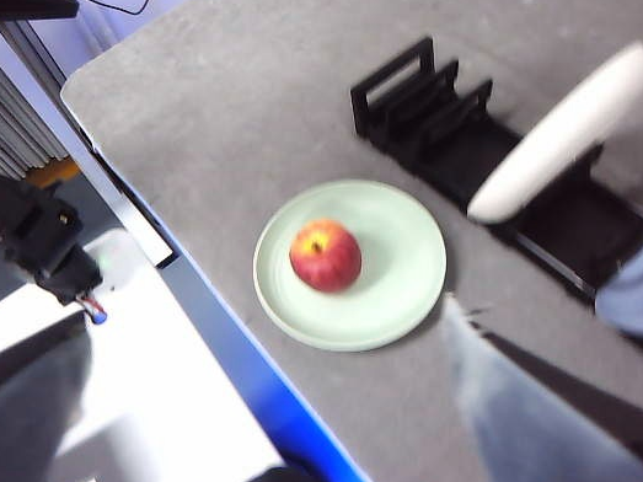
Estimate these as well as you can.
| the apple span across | 7.4 centimeters. |
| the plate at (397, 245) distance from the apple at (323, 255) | 10.2 centimeters. |
